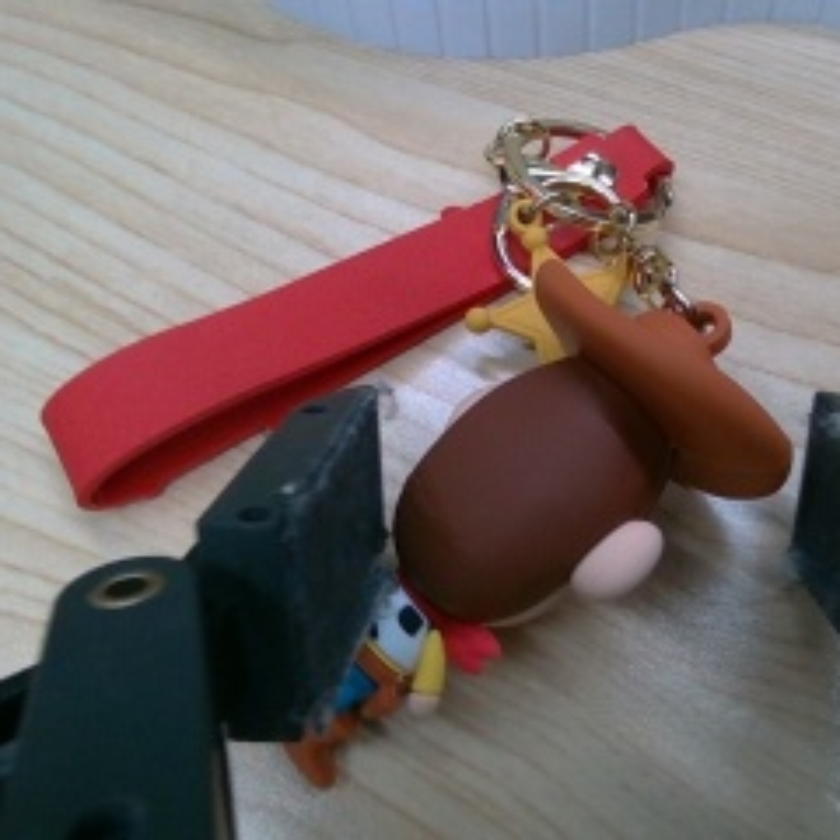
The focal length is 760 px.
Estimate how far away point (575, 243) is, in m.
0.121
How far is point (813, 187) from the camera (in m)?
0.138
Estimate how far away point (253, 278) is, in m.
0.133
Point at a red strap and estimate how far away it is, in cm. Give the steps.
Pixel: (204, 383)
Opposite edges: (61, 460), (490, 245)
Span in pixels = √((490 - 61)² + (460 - 245)²) = 480 px
Real span ≈ 7.1 cm
Depth = focal length × real span / span in pixels = 760 × 7.1 / 480 = 11.2 cm
